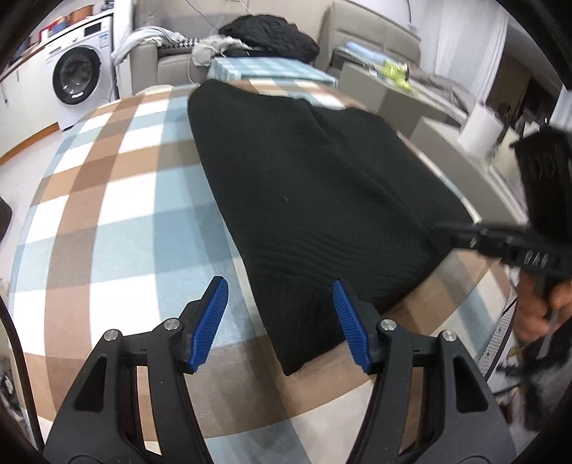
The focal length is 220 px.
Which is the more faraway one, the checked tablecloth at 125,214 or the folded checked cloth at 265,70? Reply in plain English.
Comparing how far the checked tablecloth at 125,214 and the folded checked cloth at 265,70 are from the camera, the farther is the folded checked cloth.
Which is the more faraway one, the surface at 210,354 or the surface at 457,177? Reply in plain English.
Comparing how far the surface at 210,354 and the surface at 457,177 are from the camera, the farther is the surface at 457,177.
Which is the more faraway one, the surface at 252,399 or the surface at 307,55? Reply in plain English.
Comparing how far the surface at 252,399 and the surface at 307,55 are from the camera, the farther is the surface at 307,55.
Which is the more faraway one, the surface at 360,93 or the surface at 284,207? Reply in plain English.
Comparing how far the surface at 360,93 and the surface at 284,207 are from the camera, the farther is the surface at 360,93.
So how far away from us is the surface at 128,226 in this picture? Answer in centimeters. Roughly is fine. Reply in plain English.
The range from the camera to the surface at 128,226 is 19 cm.
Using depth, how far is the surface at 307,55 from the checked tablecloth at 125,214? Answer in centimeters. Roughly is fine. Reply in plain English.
The distance from the surface at 307,55 to the checked tablecloth at 125,214 is 191 cm.
